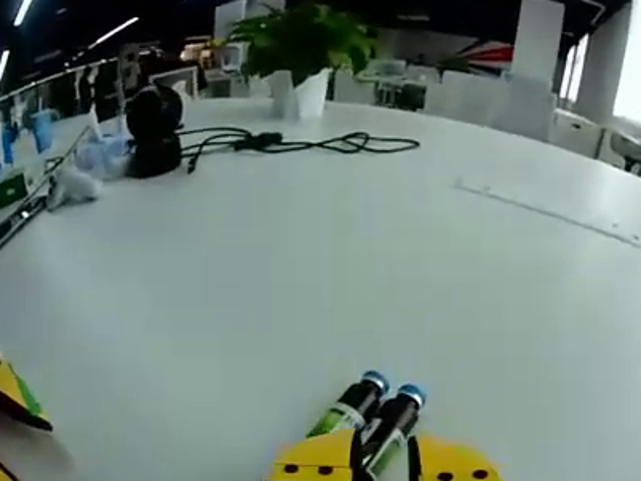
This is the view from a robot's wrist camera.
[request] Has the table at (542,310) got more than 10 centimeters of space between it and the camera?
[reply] yes
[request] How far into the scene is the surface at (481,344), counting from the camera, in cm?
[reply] 18.6
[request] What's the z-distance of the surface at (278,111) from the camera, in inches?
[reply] 33.5
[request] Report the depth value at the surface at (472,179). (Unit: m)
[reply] 0.447
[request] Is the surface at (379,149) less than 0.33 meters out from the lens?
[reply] no
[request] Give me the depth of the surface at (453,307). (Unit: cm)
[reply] 21.8
